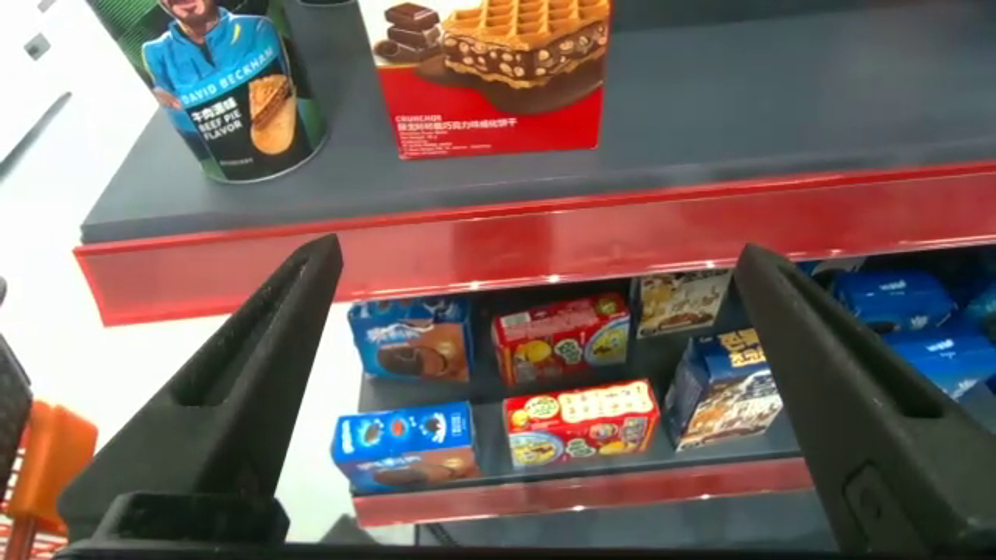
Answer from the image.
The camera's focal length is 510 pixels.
Measure how far the red pack at column 562, row 336 and the red-and-white waffle box at column 490, row 70 are from each other. Report lengths in millimetres. Return JSON.

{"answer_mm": 390}

Need the red pack at column 562, row 336's length. Report lengths in millimetres. Return JSON.

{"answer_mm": 148}

Need the closer of the red-and-white waffle box at column 490, row 70 and the red pack at column 562, row 336 to the camera. Return JSON.

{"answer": "red-and-white waffle box"}

